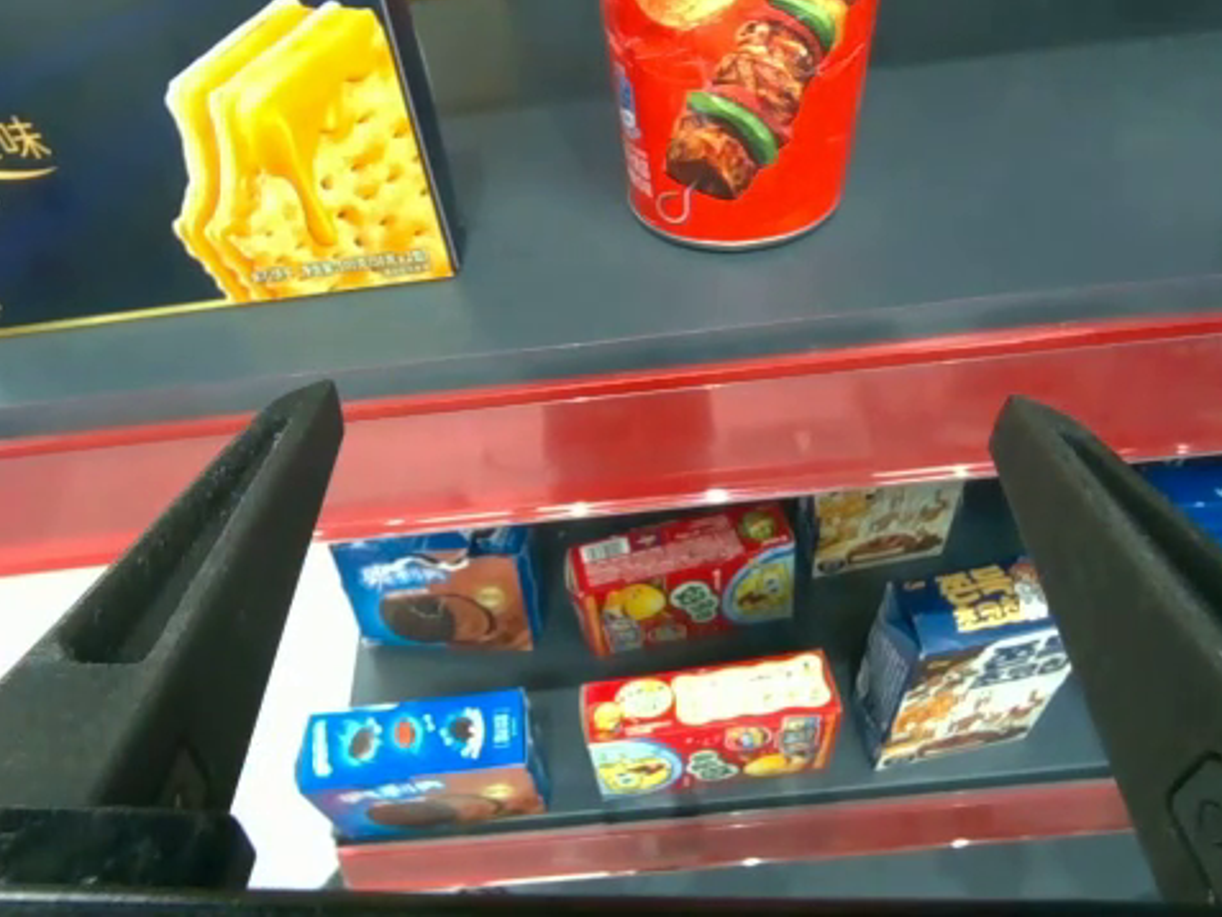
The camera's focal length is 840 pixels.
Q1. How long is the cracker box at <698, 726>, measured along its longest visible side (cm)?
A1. 14.2 centimeters

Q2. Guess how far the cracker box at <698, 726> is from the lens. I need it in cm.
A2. 47.0 centimeters

